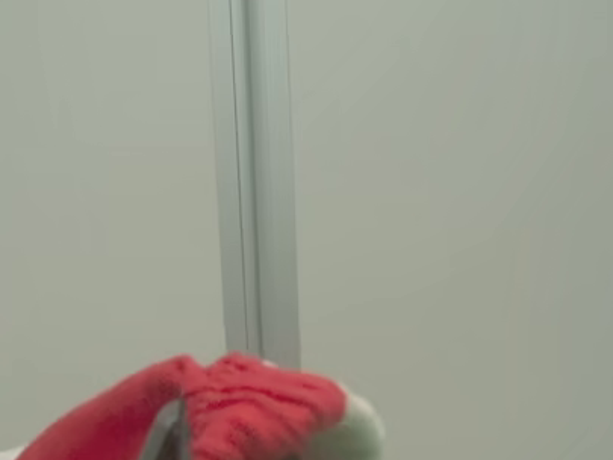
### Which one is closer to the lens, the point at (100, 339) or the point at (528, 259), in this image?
the point at (528, 259)

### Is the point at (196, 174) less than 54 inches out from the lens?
yes

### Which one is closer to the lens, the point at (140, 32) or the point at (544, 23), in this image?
the point at (544, 23)

